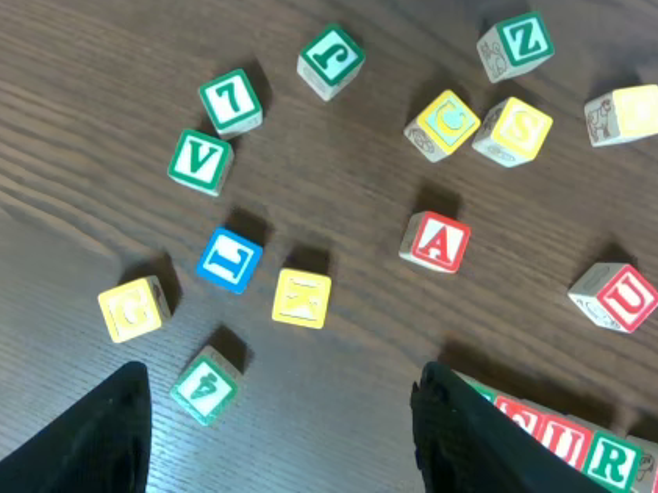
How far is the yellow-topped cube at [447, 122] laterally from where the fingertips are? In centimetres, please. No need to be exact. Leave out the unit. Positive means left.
-10
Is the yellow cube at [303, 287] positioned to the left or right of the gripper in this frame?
right
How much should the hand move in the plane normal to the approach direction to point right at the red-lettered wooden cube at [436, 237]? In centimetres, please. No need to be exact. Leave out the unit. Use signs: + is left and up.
-9, -7
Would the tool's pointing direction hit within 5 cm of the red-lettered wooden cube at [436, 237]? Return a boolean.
False
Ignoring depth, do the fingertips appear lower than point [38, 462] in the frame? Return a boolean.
False
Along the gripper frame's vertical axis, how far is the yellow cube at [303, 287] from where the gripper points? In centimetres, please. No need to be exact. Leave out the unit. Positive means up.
-10
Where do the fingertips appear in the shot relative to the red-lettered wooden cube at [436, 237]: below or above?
Below
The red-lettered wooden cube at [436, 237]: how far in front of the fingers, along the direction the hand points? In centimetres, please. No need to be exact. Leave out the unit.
19
